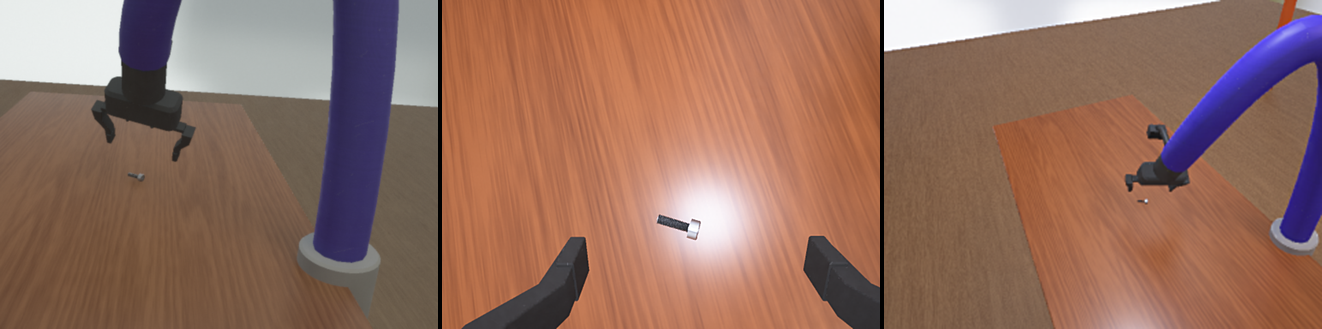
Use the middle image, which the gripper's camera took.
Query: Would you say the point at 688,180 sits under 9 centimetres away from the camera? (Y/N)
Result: N
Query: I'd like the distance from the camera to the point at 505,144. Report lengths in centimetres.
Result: 21 centimetres
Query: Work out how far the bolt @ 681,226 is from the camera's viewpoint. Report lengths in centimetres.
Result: 17 centimetres
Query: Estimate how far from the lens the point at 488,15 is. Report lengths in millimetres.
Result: 236 millimetres
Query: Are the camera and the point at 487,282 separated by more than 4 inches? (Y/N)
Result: Y
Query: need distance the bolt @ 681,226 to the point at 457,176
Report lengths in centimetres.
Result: 16 centimetres
